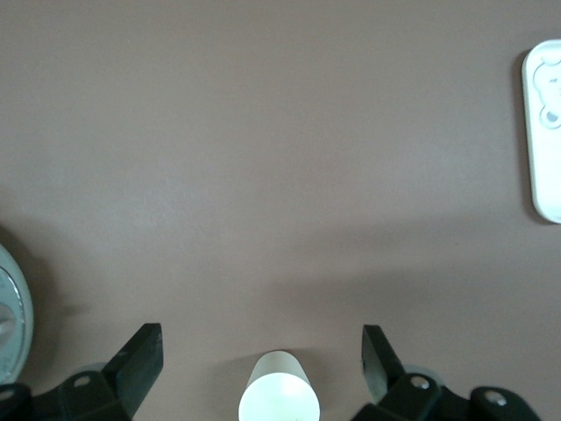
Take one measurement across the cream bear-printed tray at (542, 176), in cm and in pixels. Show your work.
Actual size ≈ 21.3 cm
Opposite edges: (541, 42), (541, 217)
Apparent size = 217 - 42 = 175 px
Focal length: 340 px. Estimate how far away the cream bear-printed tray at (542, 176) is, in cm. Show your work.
Distance from the camera = focal length · actual size / apparent size = 340 · 21.3 / 175 = 41.4 cm
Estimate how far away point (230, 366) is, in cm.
39.9
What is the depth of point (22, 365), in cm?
36.2
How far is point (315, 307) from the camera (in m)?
0.40
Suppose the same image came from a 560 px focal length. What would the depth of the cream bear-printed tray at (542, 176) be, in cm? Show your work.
Distance from the camera = focal length · actual size / apparent size = 560 · 21.3 / 175 = 68.2 cm
